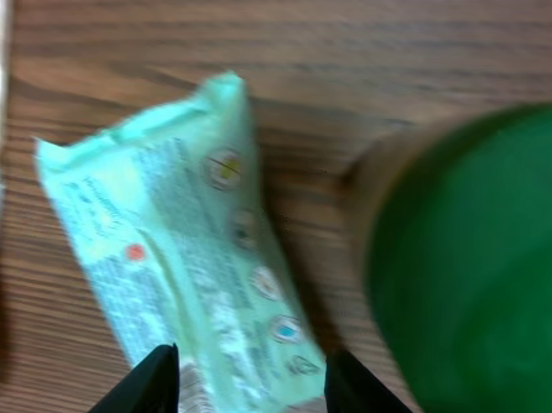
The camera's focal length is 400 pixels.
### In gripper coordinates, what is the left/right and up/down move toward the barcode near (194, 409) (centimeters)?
To center the barcode near (194, 409) on the tool axis, the gripper moves 2.3 centimeters to the left and 5.3 centimeters down.

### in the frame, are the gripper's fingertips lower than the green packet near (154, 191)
Yes.

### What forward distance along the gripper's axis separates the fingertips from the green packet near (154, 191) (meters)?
About 0.048 meters, forward only.

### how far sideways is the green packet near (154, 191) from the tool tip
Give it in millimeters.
33 millimeters to the left to line up with the green packet near (154, 191).

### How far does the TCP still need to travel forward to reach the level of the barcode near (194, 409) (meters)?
Estimated 0.033 meters.

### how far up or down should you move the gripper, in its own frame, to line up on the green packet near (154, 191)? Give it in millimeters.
The TCP, moving up or down in the tool frame to center on the green packet near (154, 191), needs to go 27 millimeters up.

